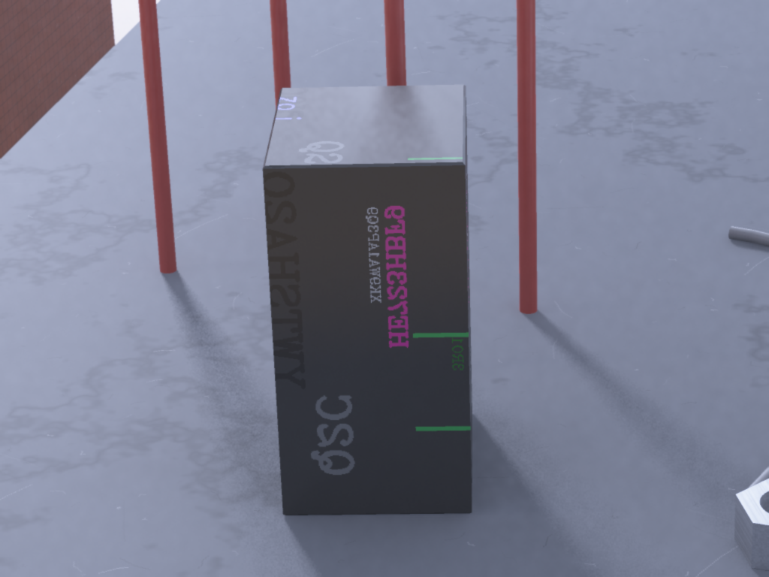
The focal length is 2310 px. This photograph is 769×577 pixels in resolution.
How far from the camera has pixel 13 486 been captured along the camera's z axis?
809mm

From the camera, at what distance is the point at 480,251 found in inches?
38.63

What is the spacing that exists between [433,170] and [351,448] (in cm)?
10.3

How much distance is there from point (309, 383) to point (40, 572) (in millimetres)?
107

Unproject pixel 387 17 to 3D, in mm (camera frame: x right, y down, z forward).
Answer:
(1, -96, 821)

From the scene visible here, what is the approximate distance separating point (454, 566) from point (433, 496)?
0.113 feet

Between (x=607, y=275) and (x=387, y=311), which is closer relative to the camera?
(x=387, y=311)

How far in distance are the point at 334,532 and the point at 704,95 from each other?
1.476ft

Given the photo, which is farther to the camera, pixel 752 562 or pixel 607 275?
pixel 607 275

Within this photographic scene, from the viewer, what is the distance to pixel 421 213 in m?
0.73

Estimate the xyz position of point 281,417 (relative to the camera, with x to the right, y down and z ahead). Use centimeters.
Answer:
(-3.4, 4.3, 76.8)

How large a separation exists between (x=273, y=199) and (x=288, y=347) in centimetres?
5.2

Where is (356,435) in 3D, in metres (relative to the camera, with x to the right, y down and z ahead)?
(-0.009, 0.049, 0.769)

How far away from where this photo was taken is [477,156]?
1.08 metres

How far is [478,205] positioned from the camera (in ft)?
3.37

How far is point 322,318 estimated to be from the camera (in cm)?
75.2

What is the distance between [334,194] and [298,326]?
4.8 cm

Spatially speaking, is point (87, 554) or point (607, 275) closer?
point (87, 554)

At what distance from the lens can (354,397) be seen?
763 mm

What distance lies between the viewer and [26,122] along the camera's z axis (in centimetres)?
222.3

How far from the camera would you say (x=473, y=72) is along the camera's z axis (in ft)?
3.90
